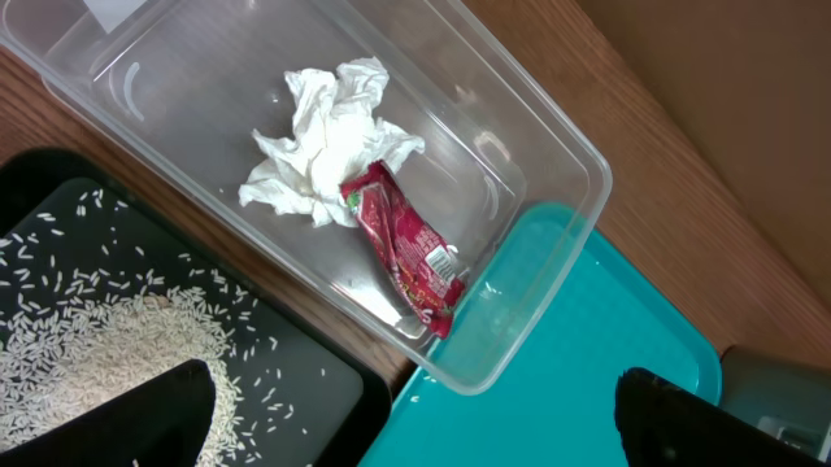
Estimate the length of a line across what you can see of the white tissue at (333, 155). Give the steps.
True span ≈ 12.5 cm
Opposite edges: (314, 224), (362, 58)
Span in pixels = √((362 − 314)² + (224 − 58)²) = 173 px
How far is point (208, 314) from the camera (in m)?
0.287
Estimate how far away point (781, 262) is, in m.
0.517
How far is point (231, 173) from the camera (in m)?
0.297
